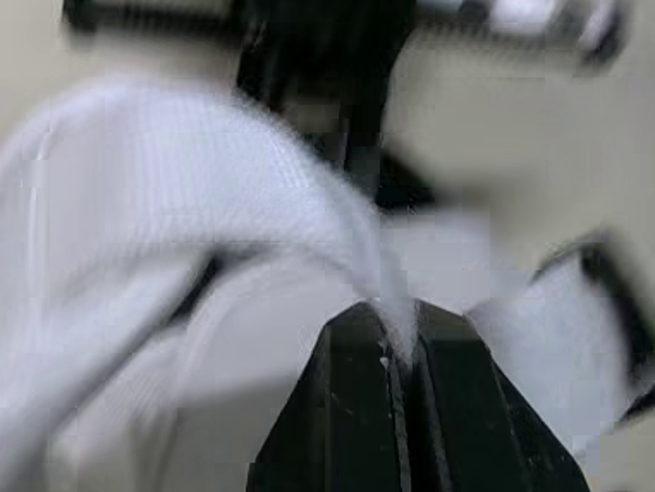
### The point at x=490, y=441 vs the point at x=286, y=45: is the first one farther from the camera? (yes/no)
No.

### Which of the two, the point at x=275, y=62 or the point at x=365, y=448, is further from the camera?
The point at x=275, y=62.

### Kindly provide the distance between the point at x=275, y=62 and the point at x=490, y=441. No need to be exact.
0.11 m.

